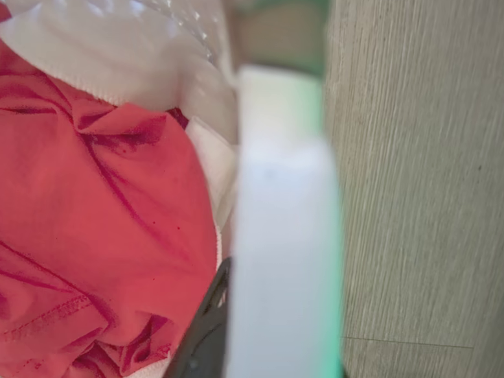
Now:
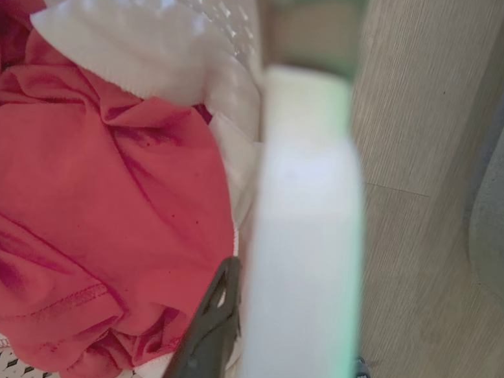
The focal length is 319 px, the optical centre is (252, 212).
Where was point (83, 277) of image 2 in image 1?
moved
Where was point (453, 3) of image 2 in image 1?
out of view
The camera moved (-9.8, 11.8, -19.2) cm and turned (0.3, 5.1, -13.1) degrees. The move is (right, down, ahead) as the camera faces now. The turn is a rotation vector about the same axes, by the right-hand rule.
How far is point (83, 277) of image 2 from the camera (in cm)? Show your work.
Match in image 1: it moved, so can't triangulate
Depth ≈ 19.3 cm
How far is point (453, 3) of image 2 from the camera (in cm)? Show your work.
Match in image 1: out of view, so can't triangulate
Depth ≈ 35.2 cm
